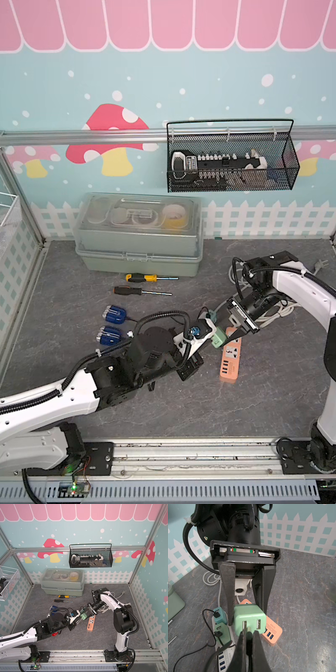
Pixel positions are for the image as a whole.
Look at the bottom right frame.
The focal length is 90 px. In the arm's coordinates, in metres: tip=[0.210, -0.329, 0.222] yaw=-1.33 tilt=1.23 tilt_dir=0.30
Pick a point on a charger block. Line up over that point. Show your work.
Charger block: at (249, 618)
Where the gripper would land: (262, 664)
Offset right in the picture ≈ -0.001 m
Offset up in the picture ≈ 0.024 m
Picture right, in the arm's axes = (cos(yaw), sin(yaw)) = (cos(-1.33), sin(-1.33)) = (0.238, -0.971)
Picture up, in the arm's axes = (-sin(yaw), cos(yaw)) = (0.971, 0.238)
Move = offset right × picture right + offset up × picture up = -0.001 × (0.238, -0.971) + 0.024 × (0.971, 0.238) = (0.023, 0.007) m
New position = tip + move = (0.210, -0.329) + (0.023, 0.007) = (0.233, -0.322) m
Length of the move = √(0.023² + 0.007²) = 0.024 m
Lined up before the move (within 0.02 m)? 0.024 ≥ 0.02, so no
